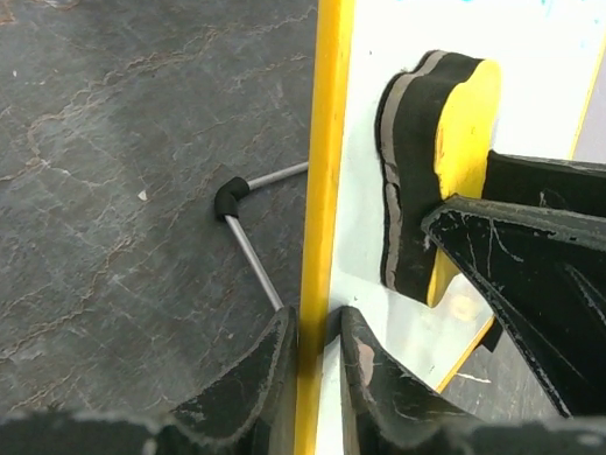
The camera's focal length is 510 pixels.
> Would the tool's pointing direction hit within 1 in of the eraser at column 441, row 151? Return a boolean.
false
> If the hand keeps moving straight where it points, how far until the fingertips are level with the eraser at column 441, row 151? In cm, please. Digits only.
1.7
